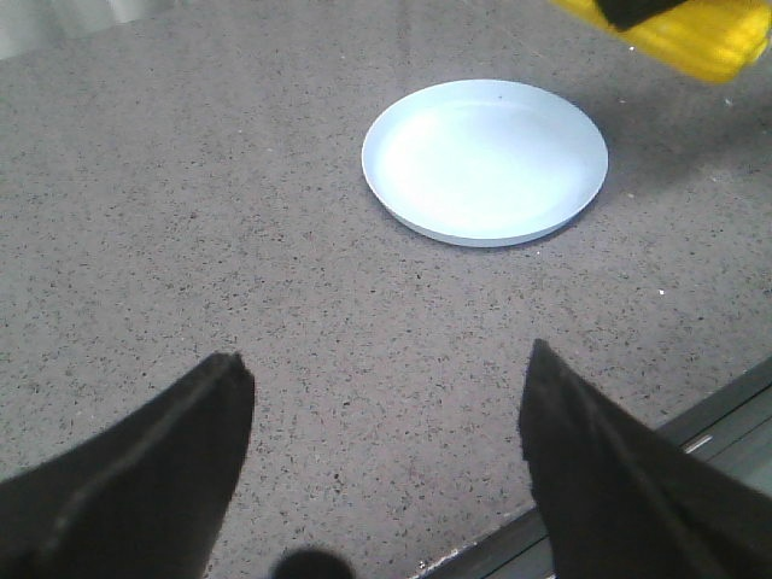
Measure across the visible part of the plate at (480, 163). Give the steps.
True span ≈ 18.1 cm
Opposite edges: (362, 163), (607, 163)
Span in the image = 607 - 362 = 245 px
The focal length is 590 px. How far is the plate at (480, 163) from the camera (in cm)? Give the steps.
Distance = focal length × true span / span in the image = 590 × 18.1 / 245 = 43.6 cm
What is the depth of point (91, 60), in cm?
60.8
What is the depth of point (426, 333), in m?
0.370
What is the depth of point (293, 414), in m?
0.342
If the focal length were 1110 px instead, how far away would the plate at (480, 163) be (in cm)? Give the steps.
Distance = focal length × true span / span in the image = 1110 × 18.1 / 245 = 82.0 cm
